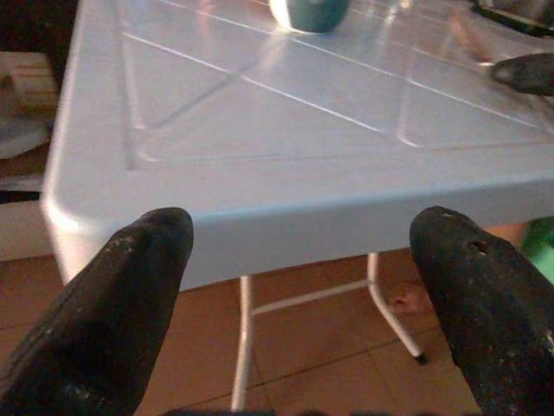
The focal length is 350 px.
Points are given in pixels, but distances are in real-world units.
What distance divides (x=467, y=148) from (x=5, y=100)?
40.91 inches

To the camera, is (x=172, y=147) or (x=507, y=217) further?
(x=507, y=217)

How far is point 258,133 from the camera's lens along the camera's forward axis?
184 millimetres

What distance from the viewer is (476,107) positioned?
27.3cm

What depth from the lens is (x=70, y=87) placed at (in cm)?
19.1

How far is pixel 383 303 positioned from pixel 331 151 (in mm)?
767

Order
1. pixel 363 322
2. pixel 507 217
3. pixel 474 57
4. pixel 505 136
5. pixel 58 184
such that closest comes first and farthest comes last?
pixel 58 184 → pixel 507 217 → pixel 505 136 → pixel 474 57 → pixel 363 322

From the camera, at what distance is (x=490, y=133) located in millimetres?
239

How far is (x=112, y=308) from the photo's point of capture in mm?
62

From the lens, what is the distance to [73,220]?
12.0 cm

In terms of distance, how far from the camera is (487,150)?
0.216m

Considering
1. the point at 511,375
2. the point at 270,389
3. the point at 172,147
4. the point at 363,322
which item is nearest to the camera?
the point at 511,375

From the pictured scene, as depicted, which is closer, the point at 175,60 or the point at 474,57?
the point at 175,60

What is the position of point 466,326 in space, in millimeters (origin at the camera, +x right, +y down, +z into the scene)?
(39, 24, 74)

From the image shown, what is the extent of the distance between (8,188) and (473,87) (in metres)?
0.897

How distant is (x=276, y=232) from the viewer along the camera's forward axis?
144 millimetres

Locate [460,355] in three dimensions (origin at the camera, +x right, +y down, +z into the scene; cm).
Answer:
(3.8, 3.1, 7.5)

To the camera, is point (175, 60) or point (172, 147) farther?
point (175, 60)

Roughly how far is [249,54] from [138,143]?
14.2cm

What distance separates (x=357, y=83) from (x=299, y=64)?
47 millimetres

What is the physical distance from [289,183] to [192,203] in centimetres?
4.3

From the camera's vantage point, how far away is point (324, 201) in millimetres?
149

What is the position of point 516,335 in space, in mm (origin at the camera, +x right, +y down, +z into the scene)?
(41, 22, 62)
